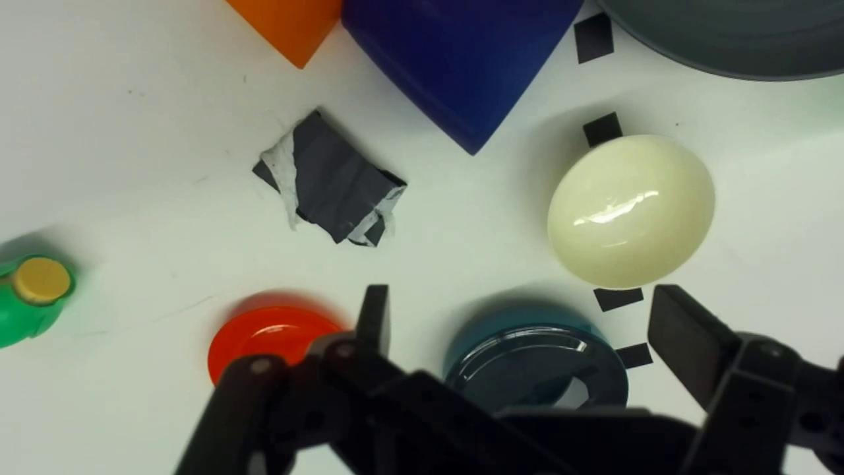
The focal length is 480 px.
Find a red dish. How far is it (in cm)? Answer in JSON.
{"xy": [273, 340], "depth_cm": 29.8}
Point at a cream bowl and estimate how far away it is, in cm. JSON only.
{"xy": [632, 211], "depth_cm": 25.8}
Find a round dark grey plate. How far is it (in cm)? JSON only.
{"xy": [745, 46], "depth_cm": 22.3}
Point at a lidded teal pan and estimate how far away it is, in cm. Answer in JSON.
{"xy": [541, 369], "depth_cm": 28.7}
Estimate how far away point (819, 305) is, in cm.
30.2
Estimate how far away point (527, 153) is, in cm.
26.3
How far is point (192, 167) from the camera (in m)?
0.266
